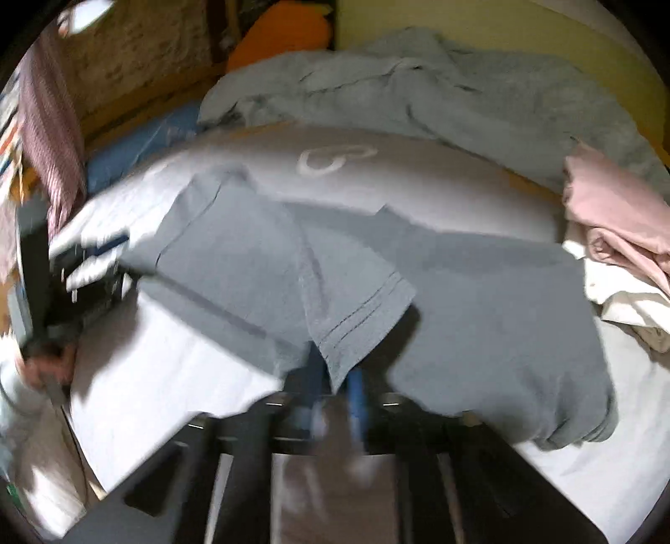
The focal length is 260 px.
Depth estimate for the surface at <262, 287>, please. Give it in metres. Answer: Around 0.179 m
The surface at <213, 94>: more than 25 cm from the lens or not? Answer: Yes
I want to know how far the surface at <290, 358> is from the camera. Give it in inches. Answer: Around 6.0 in
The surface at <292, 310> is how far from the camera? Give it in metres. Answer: Around 0.166 m
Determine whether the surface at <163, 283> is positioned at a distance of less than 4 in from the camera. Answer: No
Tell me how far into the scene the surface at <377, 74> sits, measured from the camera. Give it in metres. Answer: Around 0.459 m
